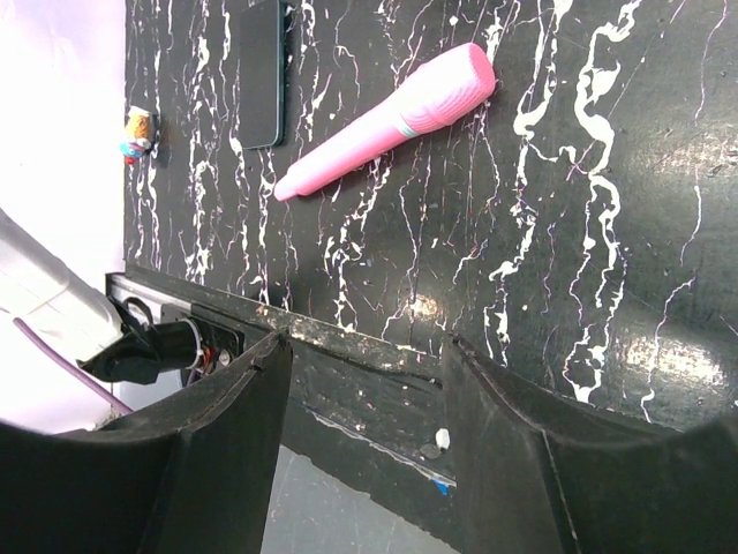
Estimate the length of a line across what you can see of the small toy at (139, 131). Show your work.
Real size ~ 8.2 cm
Endpoints: (131, 164), (145, 111)
Size in the image = sqrt((145 - 131)**2 + (164 - 111)**2) = 55 px
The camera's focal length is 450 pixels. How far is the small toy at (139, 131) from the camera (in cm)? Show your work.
Distance = focal length * real size / size in the image = 450 * 8.2 / 55 = 67.1 cm
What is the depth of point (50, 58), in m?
0.67
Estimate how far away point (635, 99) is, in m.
0.26
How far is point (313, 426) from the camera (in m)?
0.46
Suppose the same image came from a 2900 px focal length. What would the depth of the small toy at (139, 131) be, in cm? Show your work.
Distance = focal length * real size / size in the image = 2900 * 8.2 / 55 = 432.4 cm
